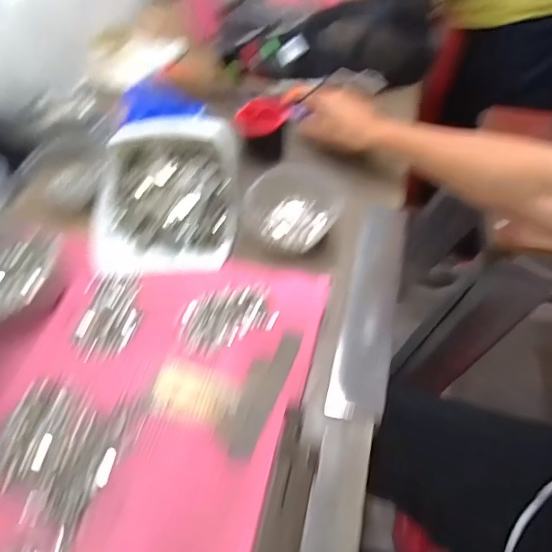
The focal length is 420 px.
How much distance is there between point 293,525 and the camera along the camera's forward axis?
0.324 m

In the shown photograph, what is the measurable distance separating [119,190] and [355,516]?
0.405 m

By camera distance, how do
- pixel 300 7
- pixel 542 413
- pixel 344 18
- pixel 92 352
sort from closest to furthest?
pixel 92 352 < pixel 344 18 < pixel 300 7 < pixel 542 413

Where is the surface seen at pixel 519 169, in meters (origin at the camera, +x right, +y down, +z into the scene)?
(0.237, -0.104, 0.396)

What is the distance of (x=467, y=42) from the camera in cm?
69.1

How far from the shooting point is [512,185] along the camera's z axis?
1.330 feet

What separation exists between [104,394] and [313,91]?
48.7 cm

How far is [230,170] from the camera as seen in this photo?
50.6 centimetres

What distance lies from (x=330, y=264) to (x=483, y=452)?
275mm

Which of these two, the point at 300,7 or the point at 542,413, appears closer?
the point at 300,7

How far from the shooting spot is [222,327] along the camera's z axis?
0.419 metres

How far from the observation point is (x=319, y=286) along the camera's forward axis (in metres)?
0.444

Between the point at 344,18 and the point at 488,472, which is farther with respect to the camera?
the point at 344,18

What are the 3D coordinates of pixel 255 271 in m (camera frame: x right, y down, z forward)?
(-0.022, -0.006, 0.451)

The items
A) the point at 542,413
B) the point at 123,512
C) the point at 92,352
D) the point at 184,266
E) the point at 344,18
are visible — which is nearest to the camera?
the point at 123,512

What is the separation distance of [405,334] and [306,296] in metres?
0.777

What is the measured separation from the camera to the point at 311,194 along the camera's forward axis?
50.4cm

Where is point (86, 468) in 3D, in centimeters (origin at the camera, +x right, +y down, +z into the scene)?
(-14.9, 15.1, 35.6)

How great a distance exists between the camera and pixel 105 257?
47.2 centimetres

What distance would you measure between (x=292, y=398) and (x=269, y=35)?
1.989 feet

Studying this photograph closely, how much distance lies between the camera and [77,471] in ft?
1.164

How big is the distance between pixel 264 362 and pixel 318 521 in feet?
0.426

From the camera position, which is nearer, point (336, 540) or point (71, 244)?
point (336, 540)
